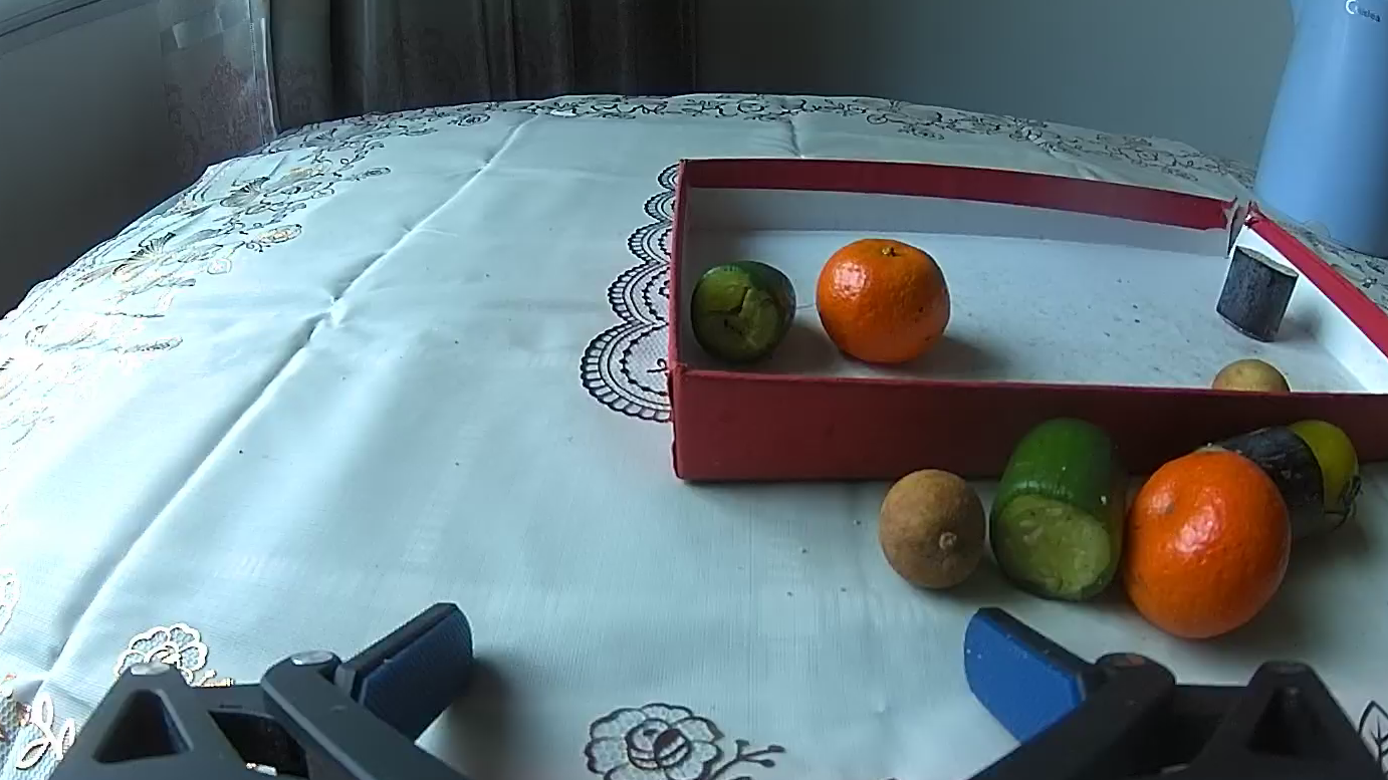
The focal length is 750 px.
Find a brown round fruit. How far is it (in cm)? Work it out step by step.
Position in the image: (932, 528)
Opposite edges: (932, 470), (932, 590)
Span in pixels = 590 - 470 = 120 px
Actual span ≈ 2.7 cm
Depth = focal length · actual span / span in pixels = 750 · 2.7 / 120 = 16.9 cm
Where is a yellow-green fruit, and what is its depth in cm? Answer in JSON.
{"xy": [1329, 451], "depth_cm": 16.4}
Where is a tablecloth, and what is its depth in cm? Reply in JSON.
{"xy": [337, 401], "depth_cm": 22.4}
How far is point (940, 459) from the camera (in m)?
0.19
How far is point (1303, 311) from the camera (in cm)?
29.0
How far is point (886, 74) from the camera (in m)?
1.13
